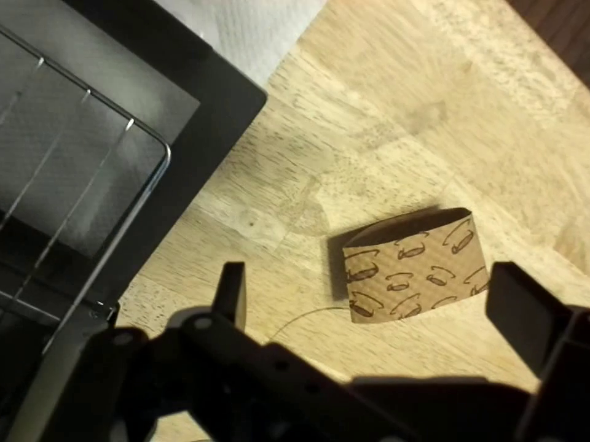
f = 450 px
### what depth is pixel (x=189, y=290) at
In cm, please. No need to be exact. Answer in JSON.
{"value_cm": 34}

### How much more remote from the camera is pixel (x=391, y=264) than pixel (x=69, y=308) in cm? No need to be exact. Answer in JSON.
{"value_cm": 6}

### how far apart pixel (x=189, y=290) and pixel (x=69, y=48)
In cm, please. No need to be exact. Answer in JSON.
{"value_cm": 19}

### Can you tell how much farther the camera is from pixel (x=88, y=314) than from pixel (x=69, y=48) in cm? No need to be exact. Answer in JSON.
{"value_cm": 8}

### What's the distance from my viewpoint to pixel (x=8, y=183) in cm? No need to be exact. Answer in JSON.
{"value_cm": 24}

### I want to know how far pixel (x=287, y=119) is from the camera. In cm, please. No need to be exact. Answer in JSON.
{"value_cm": 31}

